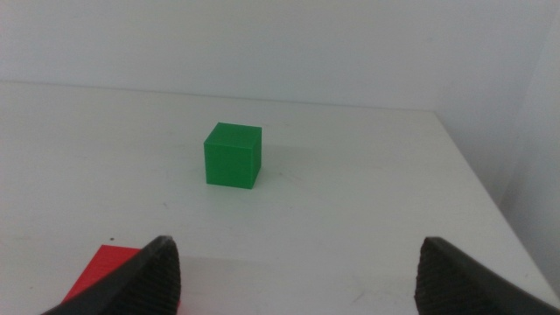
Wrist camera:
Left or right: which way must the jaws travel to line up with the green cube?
The side of the gripper that the green cube is on is the left.

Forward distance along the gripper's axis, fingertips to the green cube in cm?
Moving straight along its axis, the tool tip reaches the level of the green cube after 27.1 cm.

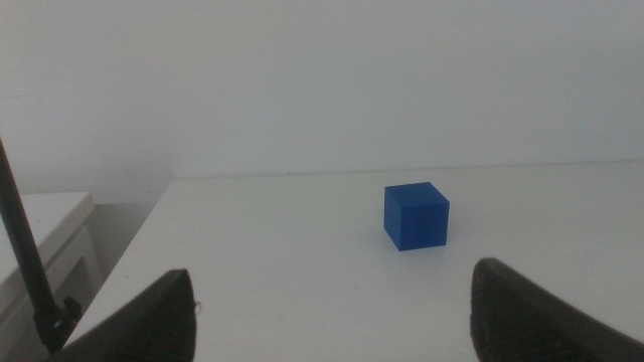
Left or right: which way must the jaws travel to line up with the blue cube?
The side of the gripper that the blue cube is on is the right.

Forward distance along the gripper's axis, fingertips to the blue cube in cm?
Moving straight along its axis, the tool tip reaches the level of the blue cube after 30.7 cm.

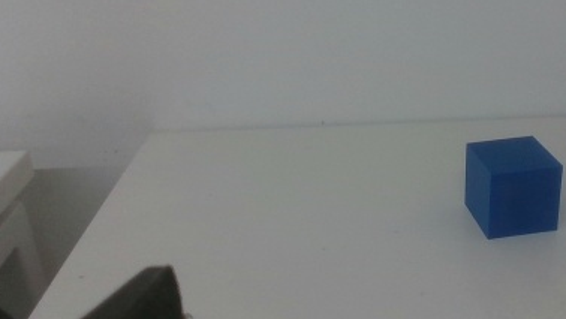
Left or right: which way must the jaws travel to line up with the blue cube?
The side of the gripper that the blue cube is on is the right.

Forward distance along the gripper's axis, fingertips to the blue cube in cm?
Moving straight along its axis, the tool tip reaches the level of the blue cube after 30.6 cm.

